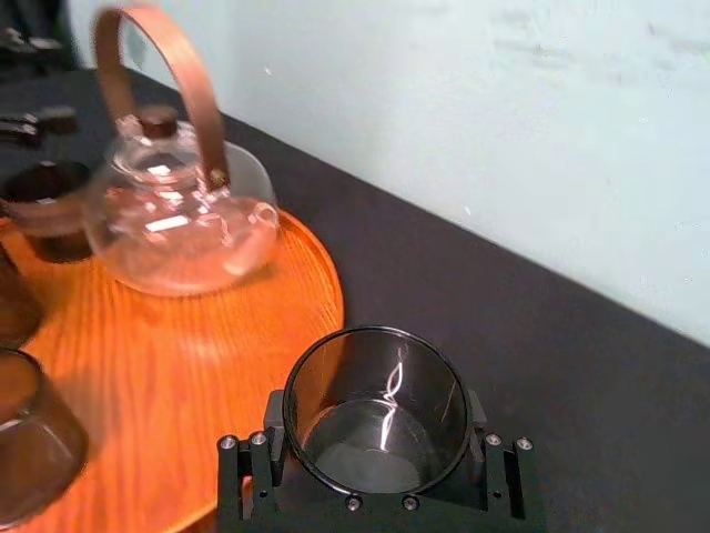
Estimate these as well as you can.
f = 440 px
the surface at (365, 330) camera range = 7 inches
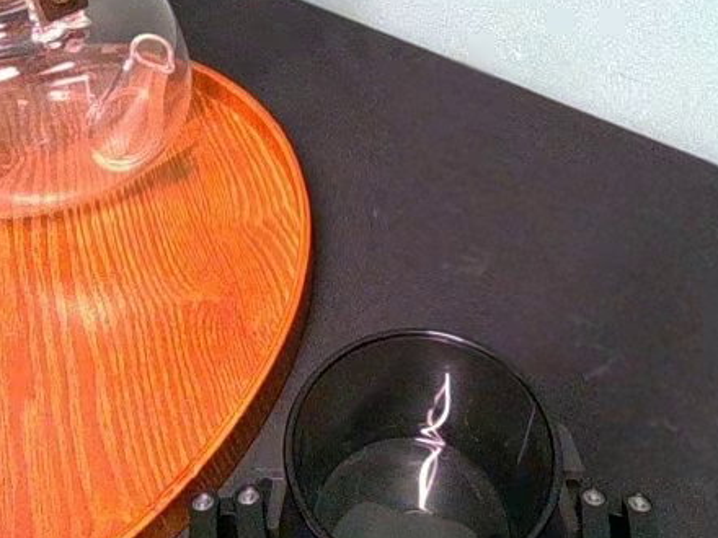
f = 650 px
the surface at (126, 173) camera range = 11 inches
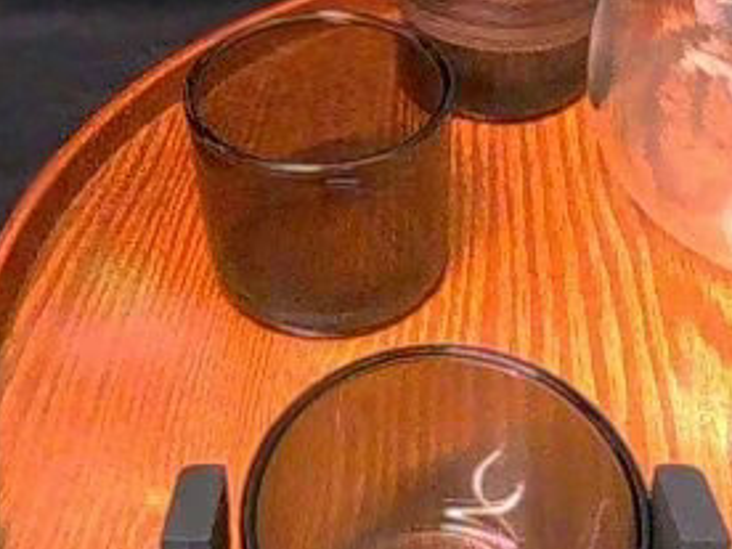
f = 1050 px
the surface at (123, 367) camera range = 11 inches
